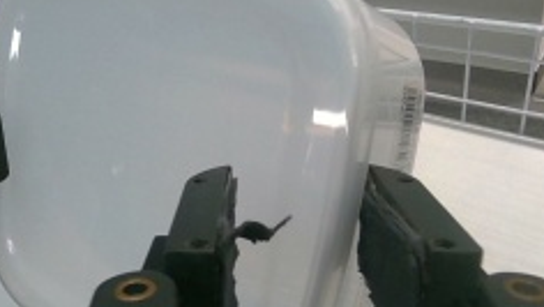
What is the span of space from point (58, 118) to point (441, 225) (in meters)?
0.129

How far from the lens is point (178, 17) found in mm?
140

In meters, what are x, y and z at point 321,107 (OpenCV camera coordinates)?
(0.012, -0.011, 0.121)

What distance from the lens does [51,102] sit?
16.3 cm

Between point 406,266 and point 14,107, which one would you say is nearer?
point 406,266

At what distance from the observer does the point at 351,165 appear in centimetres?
9.9

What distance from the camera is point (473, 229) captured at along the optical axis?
0.638ft

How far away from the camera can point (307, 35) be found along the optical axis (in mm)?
122

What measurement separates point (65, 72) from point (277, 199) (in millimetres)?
85

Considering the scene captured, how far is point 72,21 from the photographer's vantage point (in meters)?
0.157

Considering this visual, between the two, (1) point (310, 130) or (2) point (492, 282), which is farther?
(1) point (310, 130)

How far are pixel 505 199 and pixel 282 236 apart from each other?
0.401ft

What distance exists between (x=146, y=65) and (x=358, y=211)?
8.1cm

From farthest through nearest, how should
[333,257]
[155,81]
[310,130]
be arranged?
[155,81] > [310,130] > [333,257]

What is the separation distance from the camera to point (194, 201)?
88 millimetres

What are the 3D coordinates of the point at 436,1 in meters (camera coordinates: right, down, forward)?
(0.526, -0.485, 1.645)

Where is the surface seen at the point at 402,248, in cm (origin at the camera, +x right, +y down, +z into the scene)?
(2.1, 1.5, 8.1)

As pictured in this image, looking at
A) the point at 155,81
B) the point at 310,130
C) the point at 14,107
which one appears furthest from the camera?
the point at 14,107

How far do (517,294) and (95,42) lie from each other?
133 millimetres

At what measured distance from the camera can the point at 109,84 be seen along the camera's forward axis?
0.502 feet

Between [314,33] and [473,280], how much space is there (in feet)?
0.227

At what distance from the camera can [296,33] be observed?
0.406 ft

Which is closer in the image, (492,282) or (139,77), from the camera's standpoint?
(492,282)
